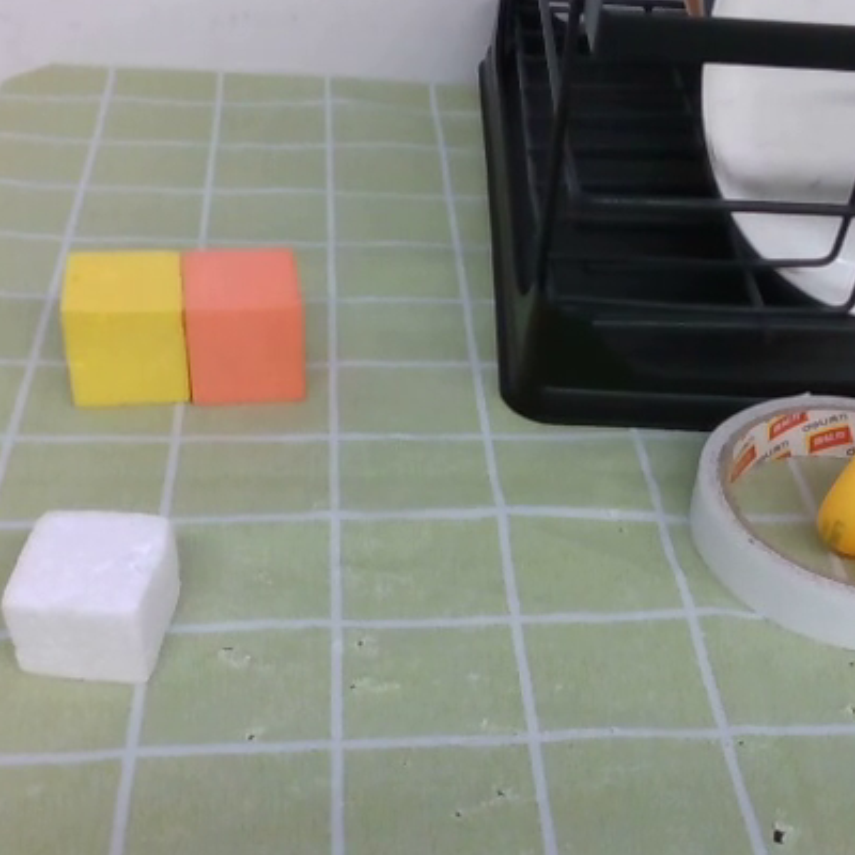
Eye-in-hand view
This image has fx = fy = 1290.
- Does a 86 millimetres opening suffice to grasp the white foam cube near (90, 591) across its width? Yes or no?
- yes
